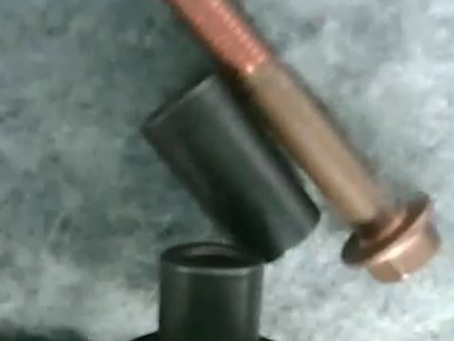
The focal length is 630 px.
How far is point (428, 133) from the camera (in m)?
0.123
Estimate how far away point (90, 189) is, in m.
0.129
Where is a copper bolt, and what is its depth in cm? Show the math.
Pixel: (394, 239)
Edges: (180, 14), (422, 266)
Size in the image = √((422 - 180)² + (266 - 14)²) = 349 px
True size ≈ 6.4 cm
Depth = focal length · true size / size in the image = 630 · 6.4 / 349 = 11.6 cm
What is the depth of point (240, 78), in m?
0.112
